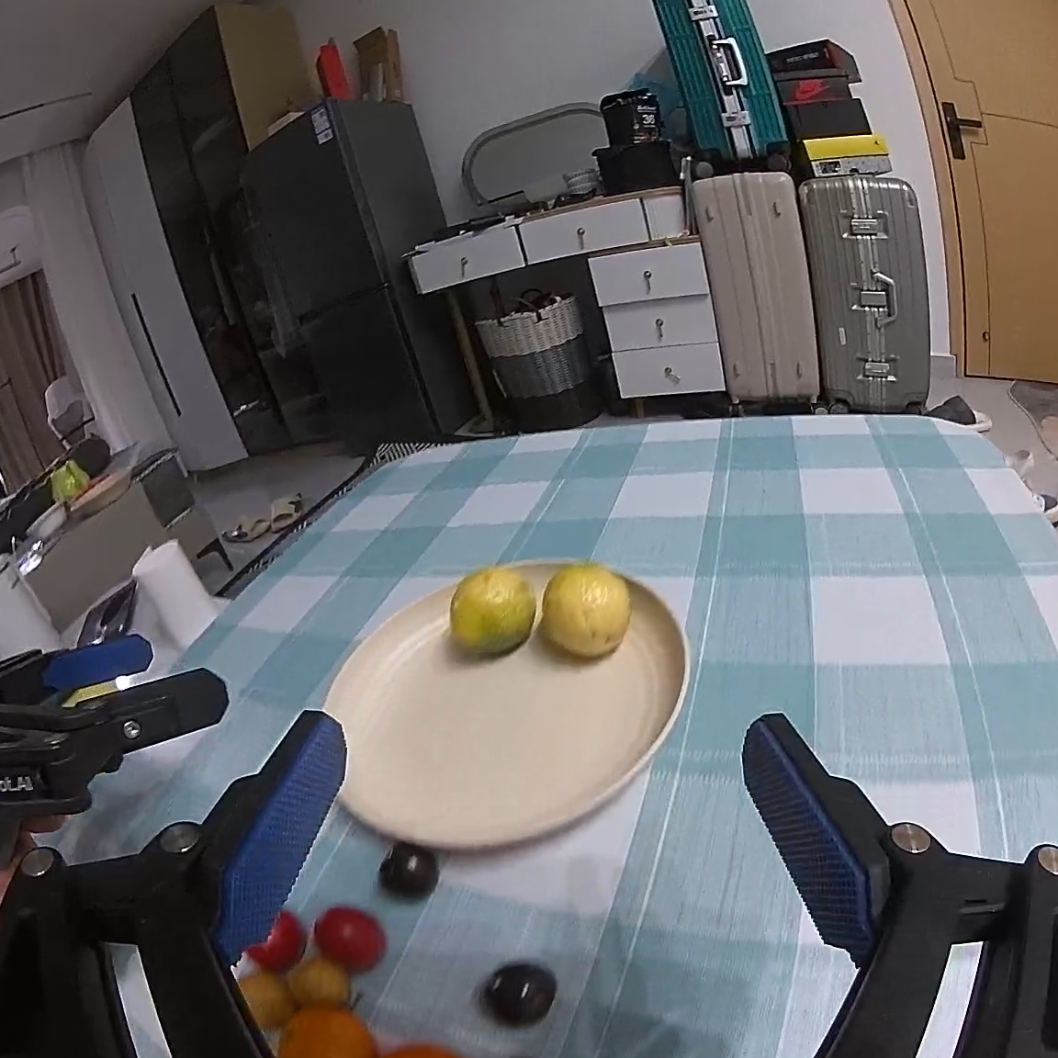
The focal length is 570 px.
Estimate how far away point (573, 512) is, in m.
0.459
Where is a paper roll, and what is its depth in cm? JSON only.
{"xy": [163, 571], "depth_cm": 56.4}
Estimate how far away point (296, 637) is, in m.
0.409
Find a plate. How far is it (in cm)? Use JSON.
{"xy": [469, 753], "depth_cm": 27.4}
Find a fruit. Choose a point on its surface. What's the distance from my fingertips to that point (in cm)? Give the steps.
Where the fingertips would meet: at (549, 730), depth ≈ 12.9 cm
Fruit: at (495, 604), depth ≈ 30.6 cm
Forward = object depth - fingertip depth = 30.6 - 12.9 = 17.7 cm
Right of the fingertips ≈ -2.8 cm
Down from the fingertips ≈ -2.0 cm
Total distance = √(forward² + right² + down²) = √(17.7² + (-2.8)² + (-2.0)²) = 18.0 cm
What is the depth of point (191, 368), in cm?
247.1
